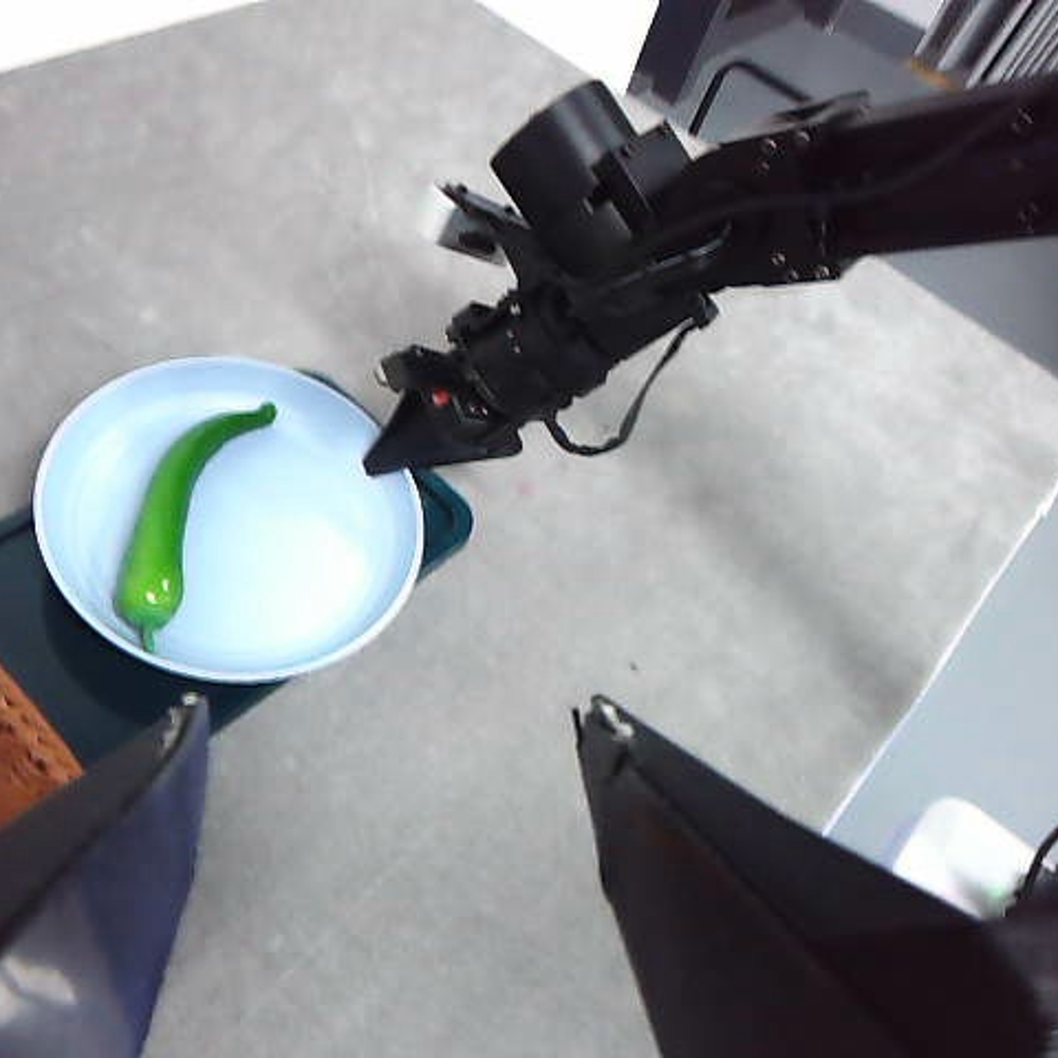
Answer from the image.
Looking at the picture, what's the actual width of the plate? I need it in cm. Return JSON. -> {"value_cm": 20.7}
The plate at (300,541) is how far from the pepper at (153,567)? I need it in cm. Return JSON. -> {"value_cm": 9.2}
Estimate the distance between the camera and the pepper at (153,567). I need it in cm. Return JSON. -> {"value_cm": 51.0}
Say the depth of the plate. I need it in cm. Return JSON. -> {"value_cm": 56.9}
